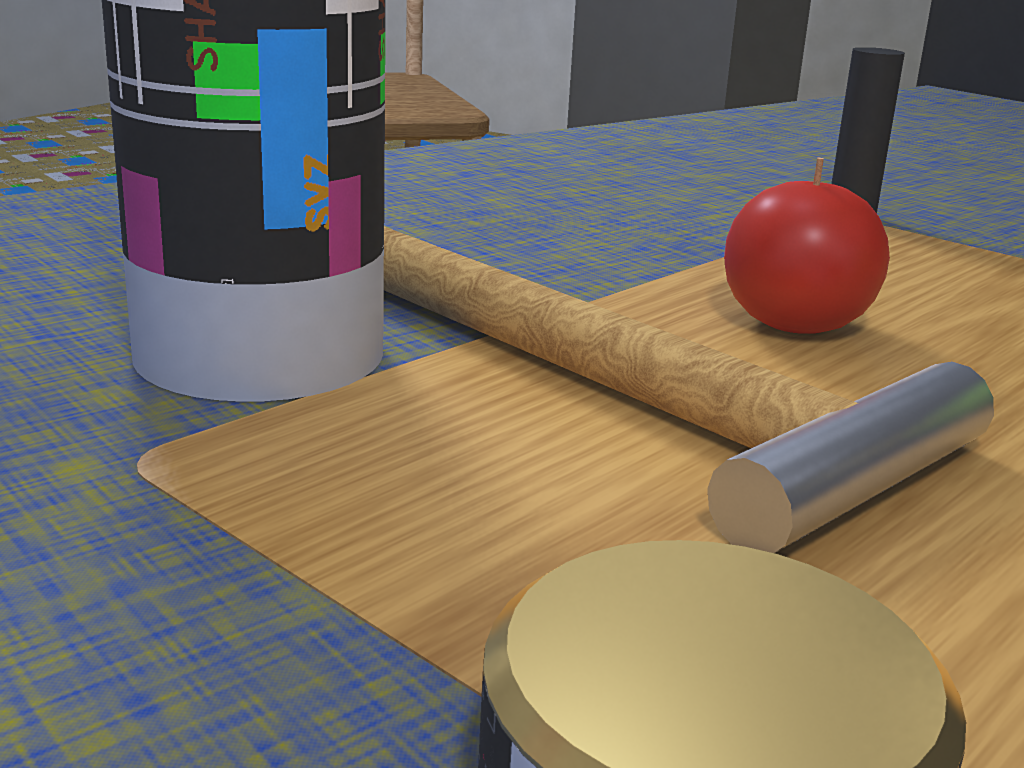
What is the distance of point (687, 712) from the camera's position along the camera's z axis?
19.5 cm

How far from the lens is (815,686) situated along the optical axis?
7.99 inches

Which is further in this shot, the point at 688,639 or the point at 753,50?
the point at 753,50

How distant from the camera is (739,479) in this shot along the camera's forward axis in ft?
1.005

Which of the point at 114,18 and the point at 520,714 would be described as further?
the point at 114,18

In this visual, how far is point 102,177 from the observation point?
3.110 m

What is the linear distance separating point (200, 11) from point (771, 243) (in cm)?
21.9

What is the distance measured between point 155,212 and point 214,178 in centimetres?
2.5

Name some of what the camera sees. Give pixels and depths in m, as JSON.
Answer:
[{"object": "hammer", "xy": [717, 396], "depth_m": 0.361}]

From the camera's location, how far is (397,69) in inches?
158.15

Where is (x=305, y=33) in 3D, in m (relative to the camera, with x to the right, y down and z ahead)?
(-0.060, -0.102, 0.345)

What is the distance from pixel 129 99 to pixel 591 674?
24.2 centimetres

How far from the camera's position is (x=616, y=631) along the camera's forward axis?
0.705 ft

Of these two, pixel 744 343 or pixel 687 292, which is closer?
pixel 744 343

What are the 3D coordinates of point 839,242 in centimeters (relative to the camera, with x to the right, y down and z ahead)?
(12.1, -5.2, 43.4)

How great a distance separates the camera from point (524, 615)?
218 mm

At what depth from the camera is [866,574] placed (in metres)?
0.304

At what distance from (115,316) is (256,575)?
0.646 feet
